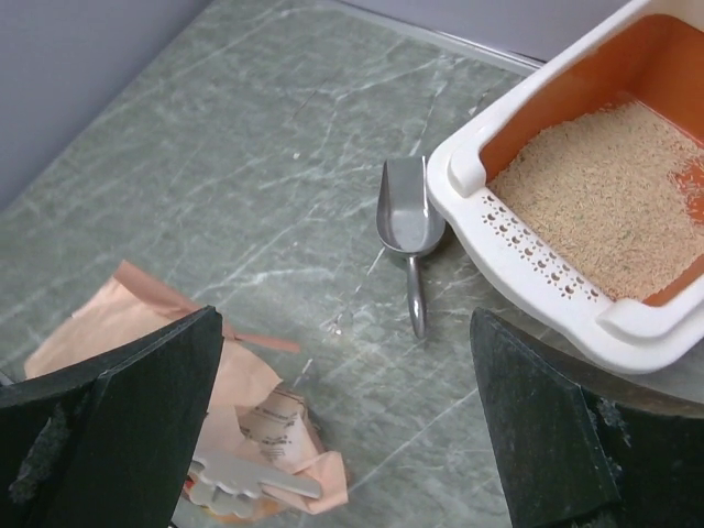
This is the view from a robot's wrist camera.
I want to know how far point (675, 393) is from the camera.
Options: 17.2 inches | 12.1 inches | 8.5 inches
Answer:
17.2 inches
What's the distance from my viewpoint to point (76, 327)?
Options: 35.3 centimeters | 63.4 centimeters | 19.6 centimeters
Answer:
35.3 centimeters
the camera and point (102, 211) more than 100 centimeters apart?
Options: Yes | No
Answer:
No
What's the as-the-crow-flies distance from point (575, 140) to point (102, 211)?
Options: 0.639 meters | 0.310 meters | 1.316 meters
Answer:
0.639 meters
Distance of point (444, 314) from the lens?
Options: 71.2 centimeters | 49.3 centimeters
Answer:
49.3 centimeters
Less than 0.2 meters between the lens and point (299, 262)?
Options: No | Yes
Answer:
No
